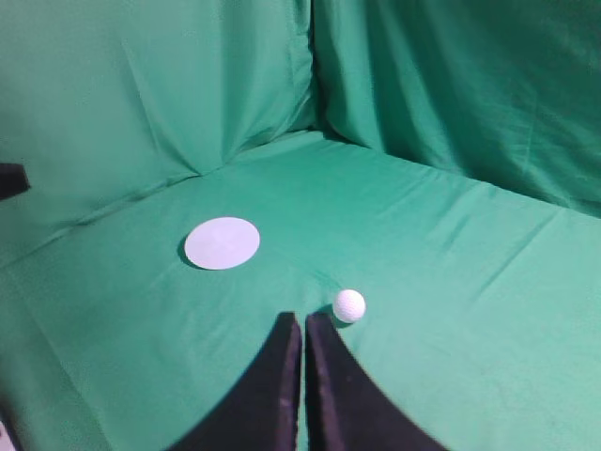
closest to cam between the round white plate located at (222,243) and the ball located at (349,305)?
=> Out of the round white plate located at (222,243) and the ball located at (349,305), closest to the camera is the ball.
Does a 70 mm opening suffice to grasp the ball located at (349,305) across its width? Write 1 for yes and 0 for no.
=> 1
